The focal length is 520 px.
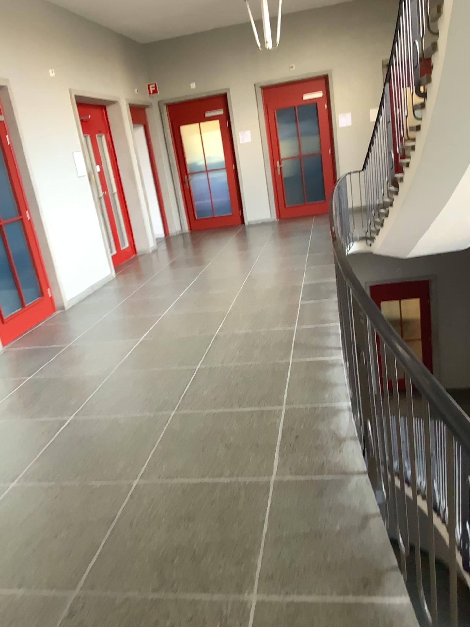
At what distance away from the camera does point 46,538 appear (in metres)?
2.28

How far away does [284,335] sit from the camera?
423 centimetres

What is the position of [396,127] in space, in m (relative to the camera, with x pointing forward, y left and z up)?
(4.58, -1.41, 1.62)

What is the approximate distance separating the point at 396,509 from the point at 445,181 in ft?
11.1

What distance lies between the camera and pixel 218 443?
282cm

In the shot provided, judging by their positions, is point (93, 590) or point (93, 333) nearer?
point (93, 590)

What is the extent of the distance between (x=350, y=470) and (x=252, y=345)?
5.87 feet

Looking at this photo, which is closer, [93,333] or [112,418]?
[112,418]

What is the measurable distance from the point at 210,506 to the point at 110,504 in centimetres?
49

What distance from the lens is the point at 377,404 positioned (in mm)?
1881

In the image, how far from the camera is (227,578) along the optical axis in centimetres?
193

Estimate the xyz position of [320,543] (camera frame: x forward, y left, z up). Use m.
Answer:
(2.04, -0.33, -0.91)

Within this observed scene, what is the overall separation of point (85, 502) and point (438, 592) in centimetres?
168

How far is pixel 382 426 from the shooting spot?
6.20 feet

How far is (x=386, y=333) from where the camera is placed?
1697 millimetres

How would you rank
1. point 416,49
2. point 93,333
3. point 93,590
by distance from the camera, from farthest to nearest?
point 93,333
point 416,49
point 93,590

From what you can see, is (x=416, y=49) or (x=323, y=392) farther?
(x=416, y=49)

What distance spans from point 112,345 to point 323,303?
76.2 inches

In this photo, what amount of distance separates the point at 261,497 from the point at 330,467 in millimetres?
368

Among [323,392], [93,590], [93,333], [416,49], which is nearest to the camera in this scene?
[93,590]

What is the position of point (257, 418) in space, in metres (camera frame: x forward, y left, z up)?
(3.02, -0.12, -0.62)

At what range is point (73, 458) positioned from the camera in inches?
114

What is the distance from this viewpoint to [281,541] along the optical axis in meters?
2.08
